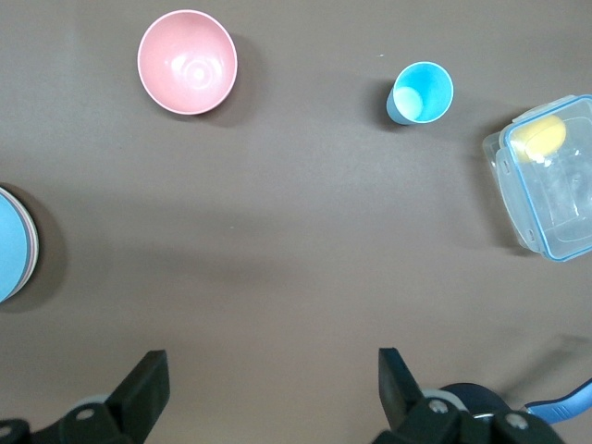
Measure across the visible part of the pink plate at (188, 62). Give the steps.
Actual size ≈ 13.9 cm
Edges: (138, 62), (237, 62)
Apparent size = 237 - 138 = 99 px
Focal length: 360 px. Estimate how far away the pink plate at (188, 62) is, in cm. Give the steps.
Distance = focal length · actual size / apparent size = 360 · 13.9 / 99 = 50.5 cm
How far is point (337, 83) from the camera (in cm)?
53.9
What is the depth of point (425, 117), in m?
0.518
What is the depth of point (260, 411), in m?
0.590
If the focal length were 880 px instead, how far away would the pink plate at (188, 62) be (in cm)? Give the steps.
Distance = focal length · actual size / apparent size = 880 · 13.9 / 99 = 123.6 cm
